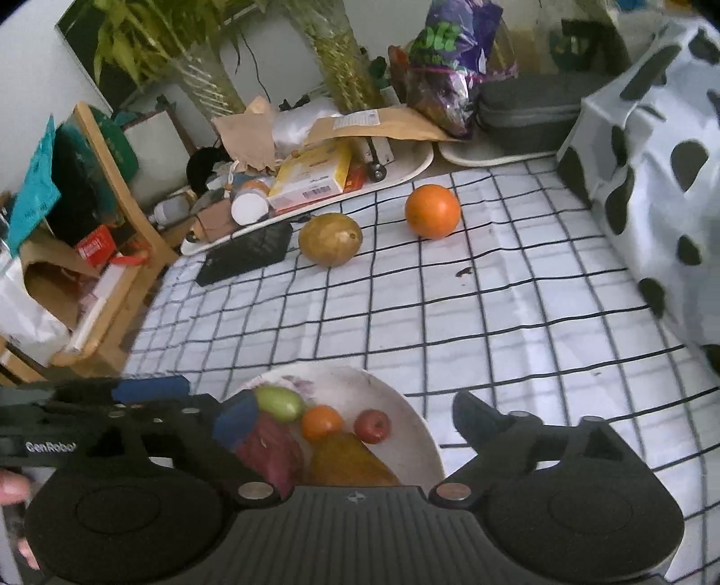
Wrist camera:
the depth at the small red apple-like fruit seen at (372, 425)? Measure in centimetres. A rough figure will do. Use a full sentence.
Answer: The z-distance from the camera to the small red apple-like fruit seen at (372, 425) is 20 cm.
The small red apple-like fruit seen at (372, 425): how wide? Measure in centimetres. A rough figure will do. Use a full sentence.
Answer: The small red apple-like fruit seen at (372, 425) measures 2 cm across.
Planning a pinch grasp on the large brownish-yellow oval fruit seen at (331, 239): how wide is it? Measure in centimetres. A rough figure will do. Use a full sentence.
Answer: To fit around the large brownish-yellow oval fruit seen at (331, 239), the fingers should spread 6 cm.
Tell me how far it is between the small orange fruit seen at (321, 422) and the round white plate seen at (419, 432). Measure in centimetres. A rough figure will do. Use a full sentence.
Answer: The segment joining the small orange fruit seen at (321, 422) and the round white plate seen at (419, 432) has a length of 7 cm.
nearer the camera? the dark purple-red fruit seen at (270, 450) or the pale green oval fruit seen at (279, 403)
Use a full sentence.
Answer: Of the dark purple-red fruit seen at (270, 450) and the pale green oval fruit seen at (279, 403), the lower depth value goes to the dark purple-red fruit.
